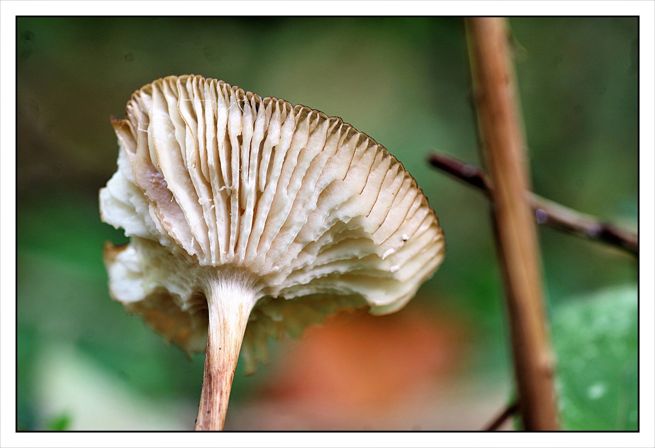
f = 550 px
Tell me the width of the mushroom in the real world. Answer in a sentence.
For the mushroom, the width is 39 millimetres.
What depth does the camera see the mushroom stem at? Answer in a sentence.
The estimated depth of the mushroom stem from the camera is 63 millimetres.
How far is the blurred green leaf located at column 598, row 361 from where the picture was taken? Answer in a sentence.
The z-distance from the camera to the blurred green leaf located at column 598, row 361 is 94 millimetres.
